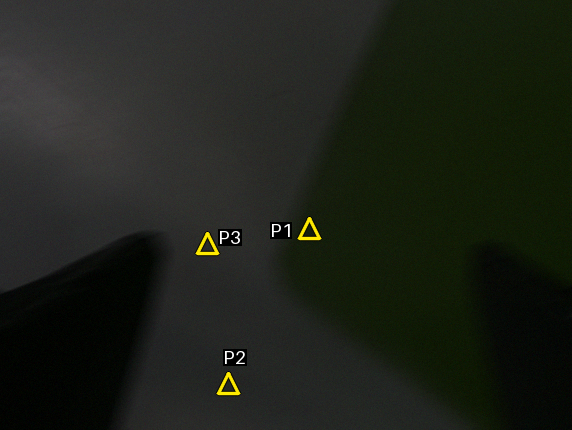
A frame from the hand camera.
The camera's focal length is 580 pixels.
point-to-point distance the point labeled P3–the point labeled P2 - 7.6 cm
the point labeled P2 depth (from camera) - 31.5 cm
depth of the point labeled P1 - 29.5 cm
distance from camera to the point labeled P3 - 30.5 cm
